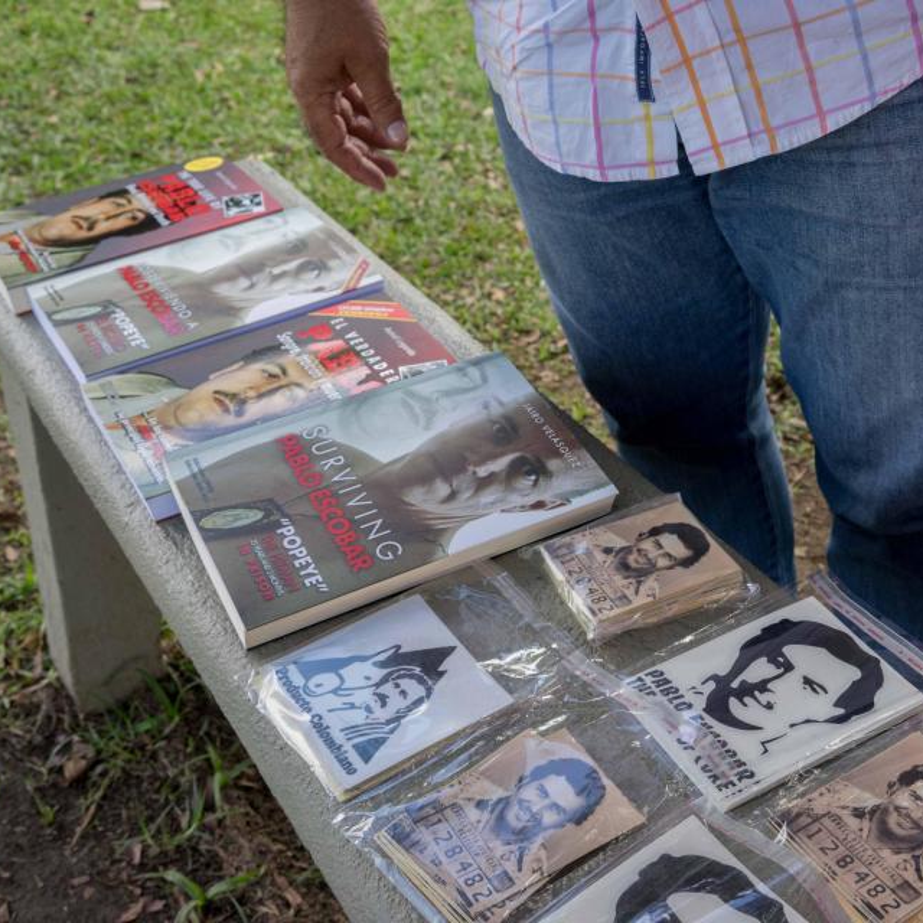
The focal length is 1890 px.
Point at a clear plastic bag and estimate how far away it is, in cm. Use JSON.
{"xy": [776, 691], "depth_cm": 96.4}
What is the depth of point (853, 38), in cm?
97.1
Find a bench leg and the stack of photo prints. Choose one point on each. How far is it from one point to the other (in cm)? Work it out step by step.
Bench leg: at (81, 573), depth ≈ 141.9 cm
Stack of photo prints: at (639, 570), depth ≈ 102.7 cm
Gap across the image ≈ 40.4 cm
Depth gap = 141.9 - 102.7 = 39.2 cm
Straight-line distance = sqrt(gap across the image^2 + depth gap^2) = sqrt(40.4^2 + 39.2^2) = 56.3 cm
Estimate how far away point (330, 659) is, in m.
0.997
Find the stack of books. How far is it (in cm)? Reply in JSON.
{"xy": [280, 394], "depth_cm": 117.7}
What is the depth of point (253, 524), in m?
1.059
